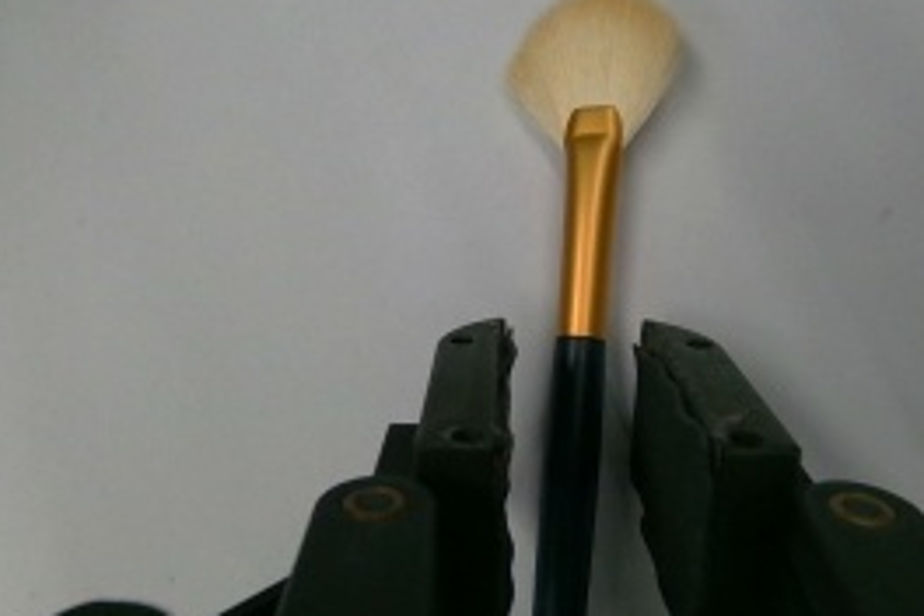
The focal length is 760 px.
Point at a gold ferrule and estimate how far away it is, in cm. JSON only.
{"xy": [593, 138], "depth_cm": 11.1}
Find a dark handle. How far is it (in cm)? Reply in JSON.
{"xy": [572, 456], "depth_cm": 10.6}
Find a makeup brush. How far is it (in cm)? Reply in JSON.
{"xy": [596, 54], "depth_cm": 11.3}
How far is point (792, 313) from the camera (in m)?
0.11
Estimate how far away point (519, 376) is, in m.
0.12
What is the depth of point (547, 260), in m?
0.12
